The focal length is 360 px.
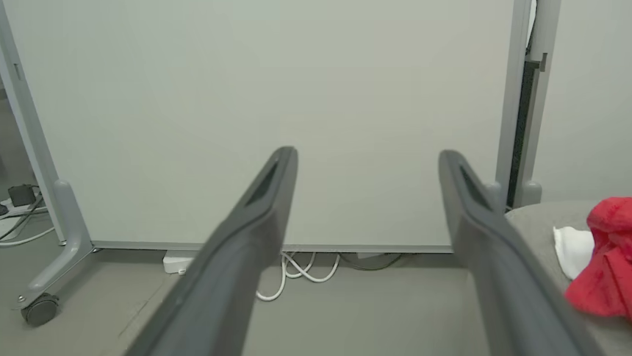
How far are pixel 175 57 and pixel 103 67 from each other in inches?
5.94

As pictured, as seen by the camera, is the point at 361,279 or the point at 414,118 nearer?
the point at 414,118

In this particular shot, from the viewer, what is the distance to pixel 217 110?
0.740 m

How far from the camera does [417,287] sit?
805 mm

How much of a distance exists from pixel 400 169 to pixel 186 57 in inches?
18.34

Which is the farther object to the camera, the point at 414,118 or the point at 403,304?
the point at 403,304

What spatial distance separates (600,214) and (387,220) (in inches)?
20.54

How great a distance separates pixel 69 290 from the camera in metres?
0.931

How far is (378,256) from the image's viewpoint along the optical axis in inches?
35.60

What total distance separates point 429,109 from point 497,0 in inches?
8.78

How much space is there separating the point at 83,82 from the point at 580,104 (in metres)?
0.970

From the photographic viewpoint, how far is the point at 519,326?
0.194 ft

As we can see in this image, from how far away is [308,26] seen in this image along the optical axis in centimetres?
63.0

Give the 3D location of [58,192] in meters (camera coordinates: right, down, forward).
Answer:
(-0.578, 0.029, 0.896)

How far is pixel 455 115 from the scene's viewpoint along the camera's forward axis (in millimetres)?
652

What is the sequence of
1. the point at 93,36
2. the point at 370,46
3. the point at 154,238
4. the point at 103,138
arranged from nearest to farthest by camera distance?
the point at 370,46 → the point at 93,36 → the point at 103,138 → the point at 154,238

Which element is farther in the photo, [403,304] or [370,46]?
[403,304]

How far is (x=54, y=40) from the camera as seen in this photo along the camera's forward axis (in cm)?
73.5

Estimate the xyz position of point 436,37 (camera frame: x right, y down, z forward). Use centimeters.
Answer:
(20.9, -24.8, 59.4)

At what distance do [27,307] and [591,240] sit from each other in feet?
3.292

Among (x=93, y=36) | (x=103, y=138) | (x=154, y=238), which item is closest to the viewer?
(x=93, y=36)

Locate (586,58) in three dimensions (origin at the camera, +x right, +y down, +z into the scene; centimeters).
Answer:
(47.8, -21.0, 55.6)

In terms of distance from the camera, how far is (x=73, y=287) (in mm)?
938
